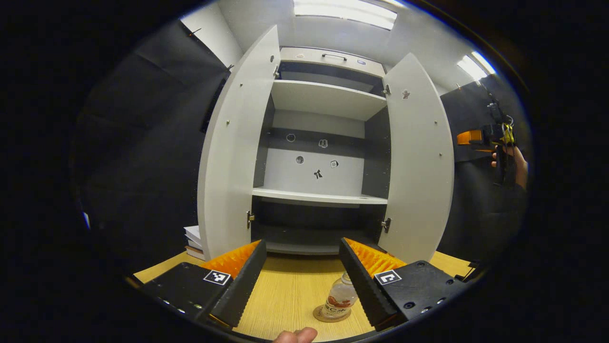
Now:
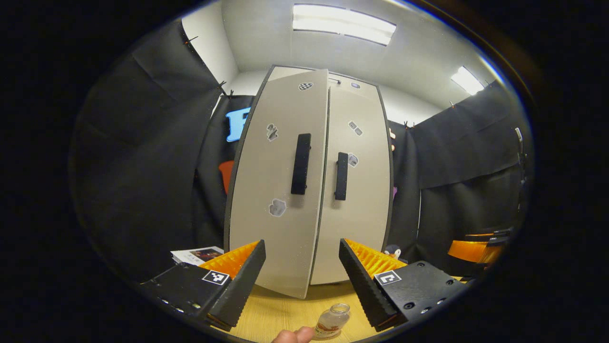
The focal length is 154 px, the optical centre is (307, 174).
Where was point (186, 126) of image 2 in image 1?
[196, 108]
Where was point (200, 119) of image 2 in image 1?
[210, 100]
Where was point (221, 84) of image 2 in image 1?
[228, 67]
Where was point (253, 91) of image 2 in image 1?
hidden
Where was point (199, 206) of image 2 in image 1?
hidden
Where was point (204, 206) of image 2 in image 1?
hidden
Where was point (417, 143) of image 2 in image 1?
hidden
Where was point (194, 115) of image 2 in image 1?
[203, 96]
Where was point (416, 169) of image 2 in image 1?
hidden
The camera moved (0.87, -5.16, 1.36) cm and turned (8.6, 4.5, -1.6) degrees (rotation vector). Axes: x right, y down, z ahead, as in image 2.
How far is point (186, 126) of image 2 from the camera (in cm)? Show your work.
In image 1: (196, 108)
Lens distortion: too large to triangulate
Depth ~ 66.5 cm
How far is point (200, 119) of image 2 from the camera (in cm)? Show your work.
In image 1: (210, 100)
Lens distortion: too large to triangulate
Depth ~ 79.5 cm
